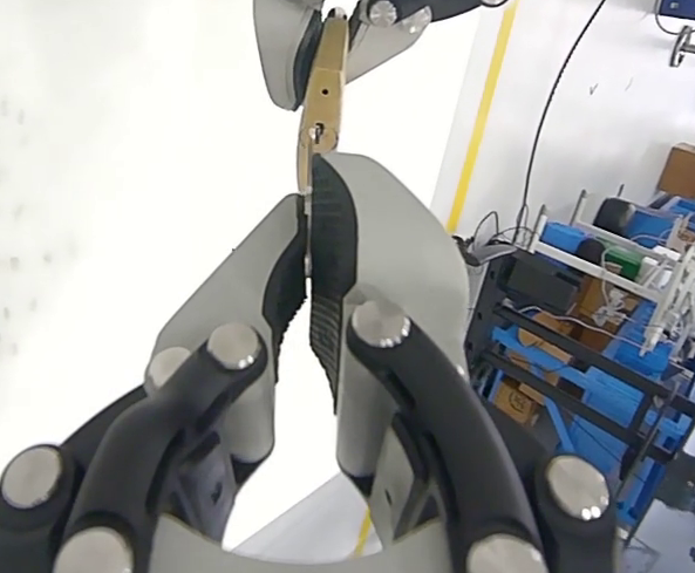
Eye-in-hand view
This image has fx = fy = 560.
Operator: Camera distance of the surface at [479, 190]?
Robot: Looks like 255.5 cm.
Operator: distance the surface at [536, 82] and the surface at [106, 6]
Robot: Straight line: 261.3 cm.
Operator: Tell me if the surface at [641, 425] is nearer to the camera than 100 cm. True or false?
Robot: False
